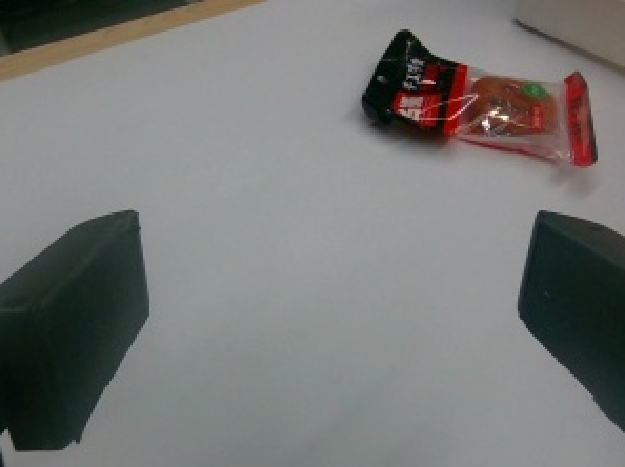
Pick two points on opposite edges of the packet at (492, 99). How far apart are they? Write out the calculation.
Physical span ≈ 15.1 cm
Endpoints: (376, 73), (591, 122)
Span in the image = √((591 − 376)² + (122 − 73)²) = 221 px
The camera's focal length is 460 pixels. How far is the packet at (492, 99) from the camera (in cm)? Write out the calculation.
Depth = focal length × physical span / span in the image = 460 × 15.1 / 221 = 31.4 cm
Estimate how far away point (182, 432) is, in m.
0.183
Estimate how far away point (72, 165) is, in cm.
28.0
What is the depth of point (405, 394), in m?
0.198
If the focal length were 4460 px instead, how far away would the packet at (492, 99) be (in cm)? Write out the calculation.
Depth = focal length × physical span / span in the image = 4460 × 15.1 / 221 = 304.7 cm
